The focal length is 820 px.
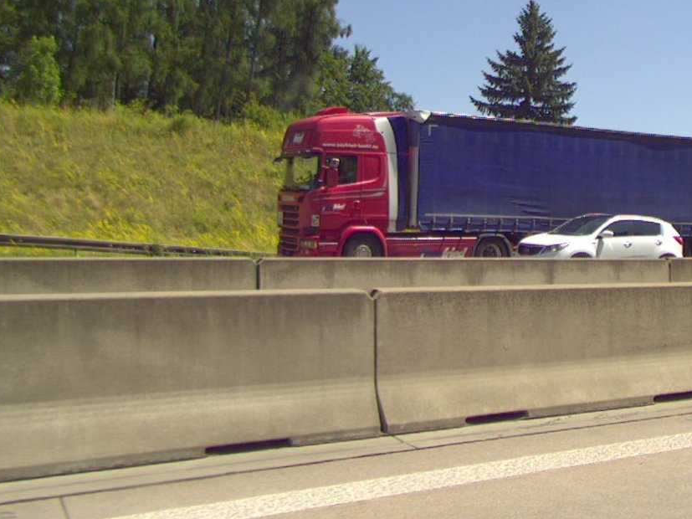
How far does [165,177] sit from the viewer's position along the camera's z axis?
103 ft

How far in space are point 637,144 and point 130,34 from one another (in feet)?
141

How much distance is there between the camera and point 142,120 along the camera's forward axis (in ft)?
113

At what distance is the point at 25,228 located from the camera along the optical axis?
26406 millimetres

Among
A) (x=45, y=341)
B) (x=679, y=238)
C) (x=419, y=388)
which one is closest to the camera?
(x=45, y=341)

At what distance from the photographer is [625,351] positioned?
23.8 feet

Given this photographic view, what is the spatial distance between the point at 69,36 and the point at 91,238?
34704 mm

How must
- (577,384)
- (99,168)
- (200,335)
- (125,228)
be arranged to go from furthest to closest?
1. (99,168)
2. (125,228)
3. (577,384)
4. (200,335)

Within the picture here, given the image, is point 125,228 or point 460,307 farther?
point 125,228

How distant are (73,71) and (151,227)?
95.4 ft

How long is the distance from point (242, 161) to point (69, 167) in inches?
257

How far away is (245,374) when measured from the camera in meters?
5.81

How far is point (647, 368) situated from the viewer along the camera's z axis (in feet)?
23.8

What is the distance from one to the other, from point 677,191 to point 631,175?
1.99 meters

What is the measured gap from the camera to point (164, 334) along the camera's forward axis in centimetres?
559

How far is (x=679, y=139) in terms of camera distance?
23907 millimetres

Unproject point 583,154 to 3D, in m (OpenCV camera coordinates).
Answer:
(6.68, -2.83, 22.46)

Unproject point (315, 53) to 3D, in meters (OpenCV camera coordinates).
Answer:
(-2.26, -15.81, 65.92)

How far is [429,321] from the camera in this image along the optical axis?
21.0 feet

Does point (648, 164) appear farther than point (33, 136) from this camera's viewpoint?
No

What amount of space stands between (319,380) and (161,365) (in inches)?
43.9

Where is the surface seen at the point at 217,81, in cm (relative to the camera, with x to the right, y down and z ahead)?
(-974, -1314, 6426)
